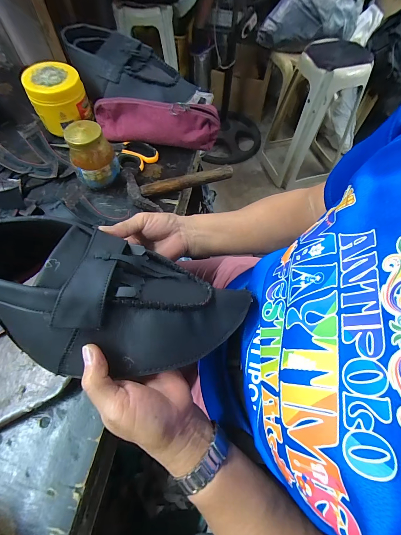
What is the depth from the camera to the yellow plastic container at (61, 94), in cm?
49.6
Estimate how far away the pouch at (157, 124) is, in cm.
48.4
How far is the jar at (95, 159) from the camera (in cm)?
42.5
